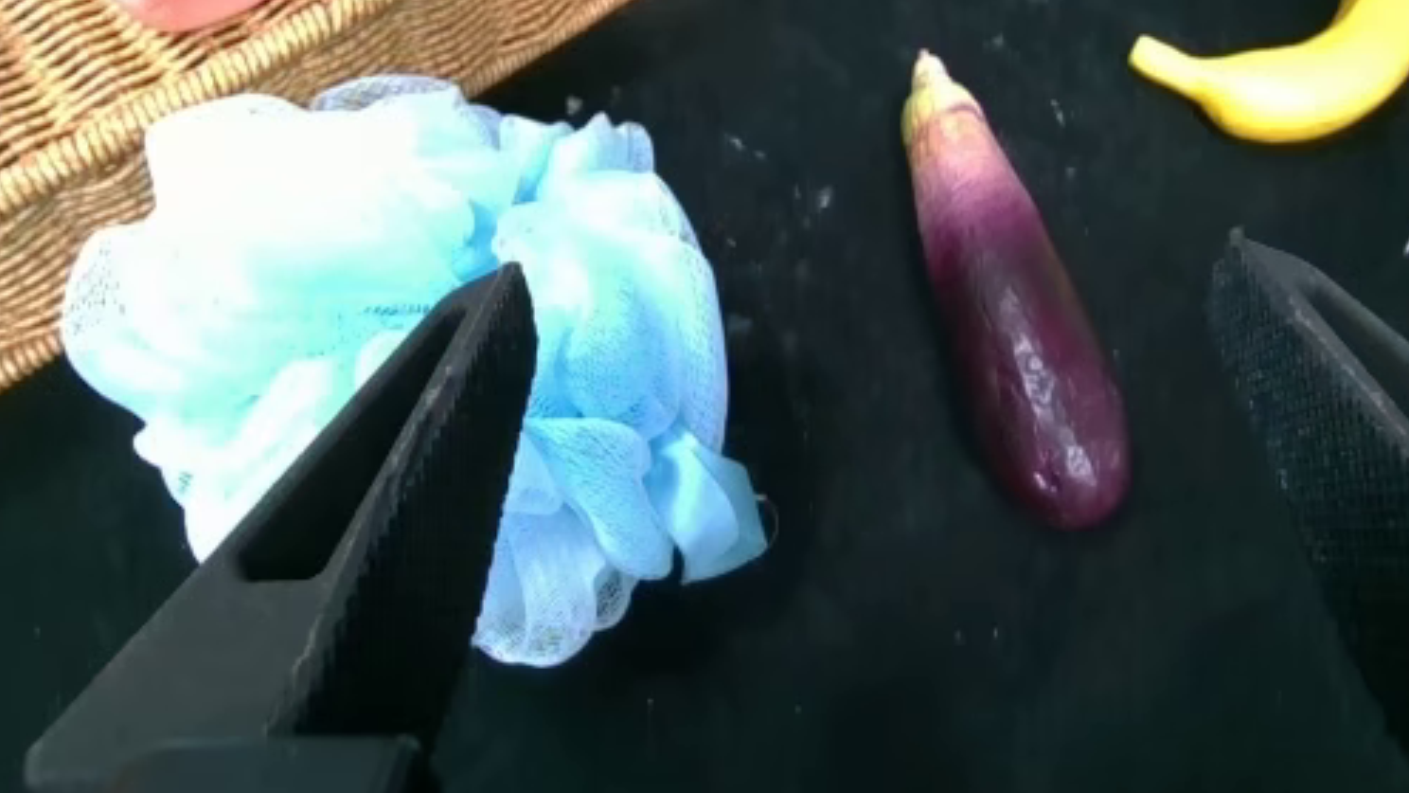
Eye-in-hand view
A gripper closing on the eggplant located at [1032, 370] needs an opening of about 3.9 cm.
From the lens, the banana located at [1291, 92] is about 33.5 cm away.
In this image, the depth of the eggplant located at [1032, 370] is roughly 26.4 cm.
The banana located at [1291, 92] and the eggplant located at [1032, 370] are 16.6 cm apart.
